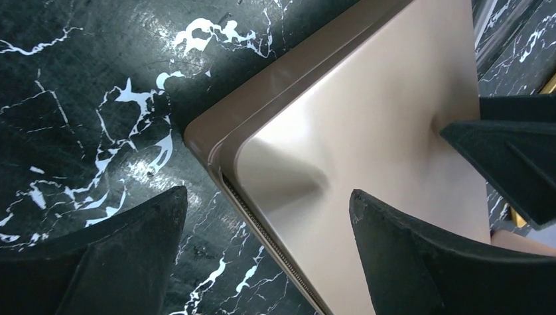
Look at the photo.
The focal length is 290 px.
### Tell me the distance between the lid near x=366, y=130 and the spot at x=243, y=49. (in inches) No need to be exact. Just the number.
4

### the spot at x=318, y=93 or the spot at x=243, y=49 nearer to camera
spot at x=318, y=93

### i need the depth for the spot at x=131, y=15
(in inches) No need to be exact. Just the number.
6

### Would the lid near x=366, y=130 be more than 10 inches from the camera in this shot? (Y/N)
N

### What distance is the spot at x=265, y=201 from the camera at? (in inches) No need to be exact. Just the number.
6

